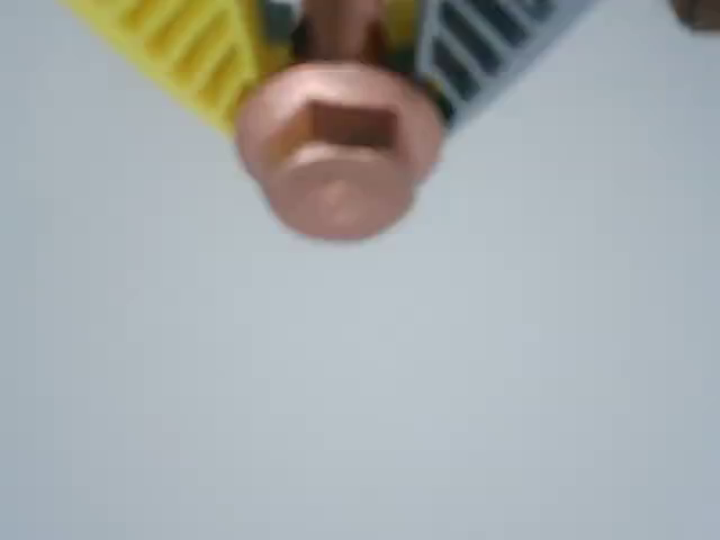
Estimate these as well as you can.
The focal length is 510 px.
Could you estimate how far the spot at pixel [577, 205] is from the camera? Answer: About 45.7 cm.
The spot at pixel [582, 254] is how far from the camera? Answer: About 46.3 cm.
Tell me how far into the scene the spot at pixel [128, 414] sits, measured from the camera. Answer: About 50.5 cm.
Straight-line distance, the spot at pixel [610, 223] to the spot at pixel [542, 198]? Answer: About 6.5 cm.
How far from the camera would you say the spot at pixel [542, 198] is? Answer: About 45.7 cm.
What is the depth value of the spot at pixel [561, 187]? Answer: About 45.5 cm.
